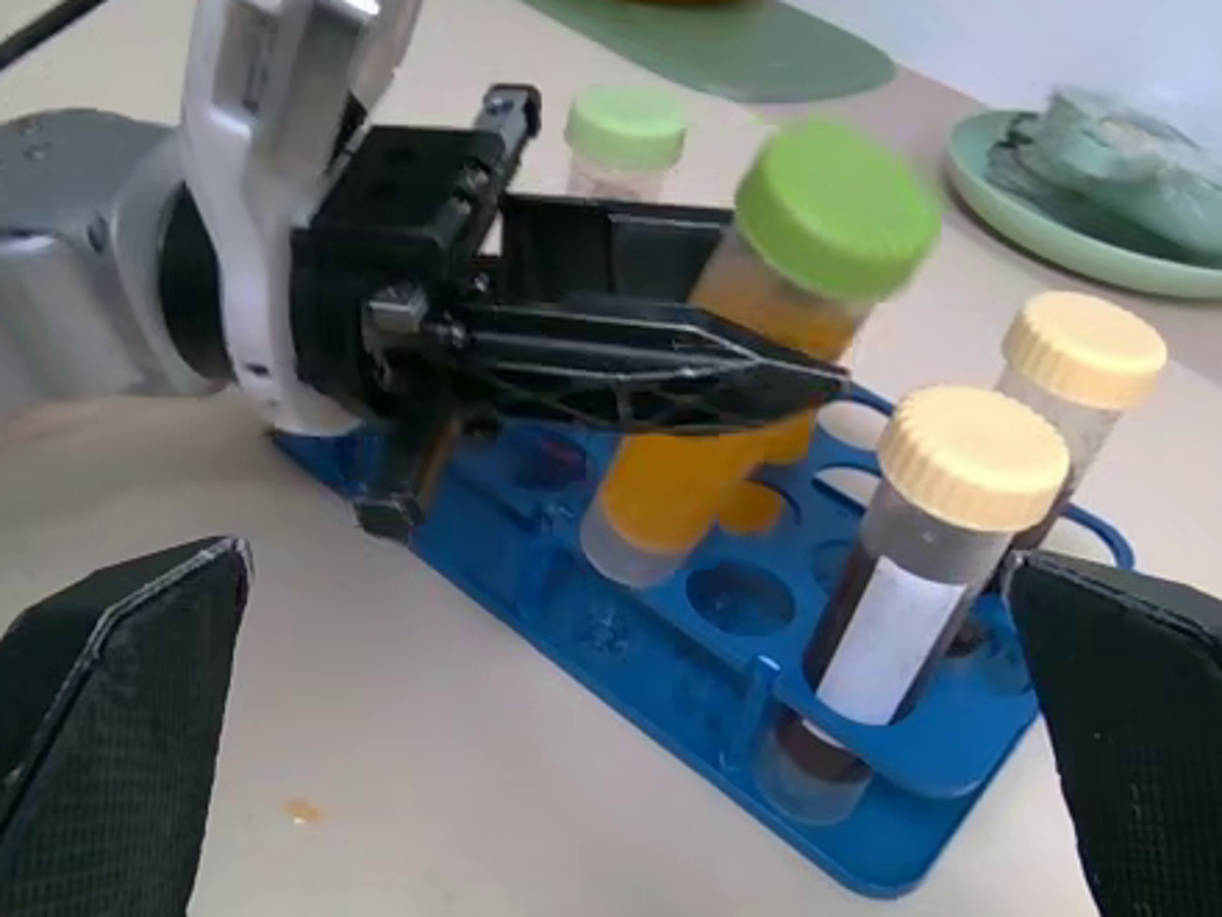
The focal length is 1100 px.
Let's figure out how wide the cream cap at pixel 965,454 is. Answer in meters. Somewhere near 0.032 meters.
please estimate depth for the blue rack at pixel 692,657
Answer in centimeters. About 27.6 centimeters from the camera.
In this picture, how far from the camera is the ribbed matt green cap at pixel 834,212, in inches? It's about 7.8 inches away.
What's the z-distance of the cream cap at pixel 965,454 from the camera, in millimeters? The depth is 203 millimeters.
